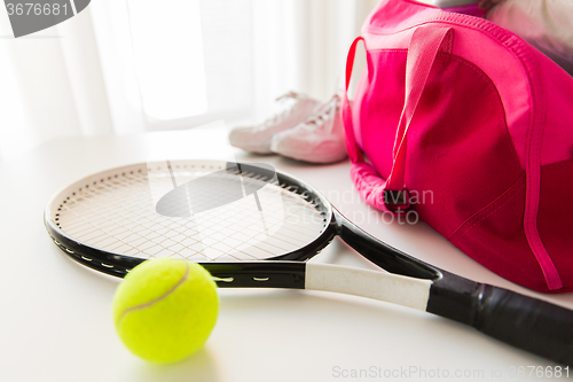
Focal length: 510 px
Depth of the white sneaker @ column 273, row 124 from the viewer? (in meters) Around 0.783m.
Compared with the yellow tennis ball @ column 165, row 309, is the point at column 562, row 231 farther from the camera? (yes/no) Yes
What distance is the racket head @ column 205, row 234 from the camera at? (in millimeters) Roughly 489mm.
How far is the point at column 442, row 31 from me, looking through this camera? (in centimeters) The point at column 442, row 31 sits about 44.1cm away.
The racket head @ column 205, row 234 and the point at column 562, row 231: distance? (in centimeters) Straight line: 30.5cm.
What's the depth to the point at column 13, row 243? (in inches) It's 19.9in away.
